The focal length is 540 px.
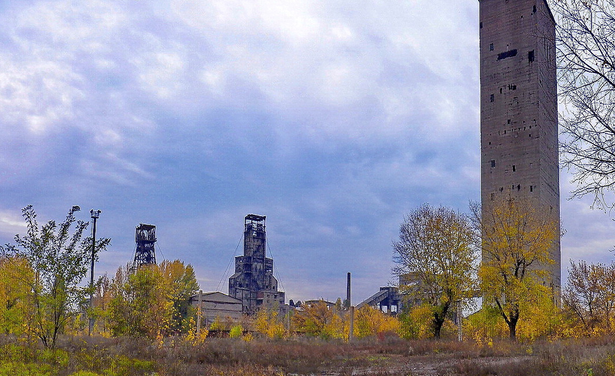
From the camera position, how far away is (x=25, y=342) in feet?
67.1

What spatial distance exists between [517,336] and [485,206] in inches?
1476

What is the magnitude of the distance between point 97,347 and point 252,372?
831 centimetres

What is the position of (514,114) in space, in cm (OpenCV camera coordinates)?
(2772, -982, 7244)

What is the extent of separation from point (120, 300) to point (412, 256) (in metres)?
21.1

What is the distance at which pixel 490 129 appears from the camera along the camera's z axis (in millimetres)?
73999

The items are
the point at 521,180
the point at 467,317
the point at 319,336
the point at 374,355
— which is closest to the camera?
the point at 374,355

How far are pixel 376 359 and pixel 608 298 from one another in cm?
1578

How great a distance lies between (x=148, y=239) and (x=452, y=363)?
61.9 metres

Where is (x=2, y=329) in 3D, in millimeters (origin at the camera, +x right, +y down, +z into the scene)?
(-15976, 7425, 28337)

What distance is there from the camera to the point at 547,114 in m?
11.9

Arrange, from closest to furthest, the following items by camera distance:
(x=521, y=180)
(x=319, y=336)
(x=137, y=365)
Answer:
1. (x=137, y=365)
2. (x=319, y=336)
3. (x=521, y=180)

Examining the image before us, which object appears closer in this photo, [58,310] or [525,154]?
[58,310]

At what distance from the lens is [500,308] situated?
1299 inches

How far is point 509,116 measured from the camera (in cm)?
7281

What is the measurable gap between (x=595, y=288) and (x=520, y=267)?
4.70 metres

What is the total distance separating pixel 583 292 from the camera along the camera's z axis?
110 feet

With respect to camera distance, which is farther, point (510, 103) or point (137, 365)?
point (510, 103)

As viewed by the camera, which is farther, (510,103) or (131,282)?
(510,103)

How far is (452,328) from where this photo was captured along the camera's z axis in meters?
41.0

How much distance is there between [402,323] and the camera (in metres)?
39.0

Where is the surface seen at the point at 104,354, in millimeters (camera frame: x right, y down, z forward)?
(-7424, 6073, 19754)

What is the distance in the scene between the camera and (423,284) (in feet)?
123
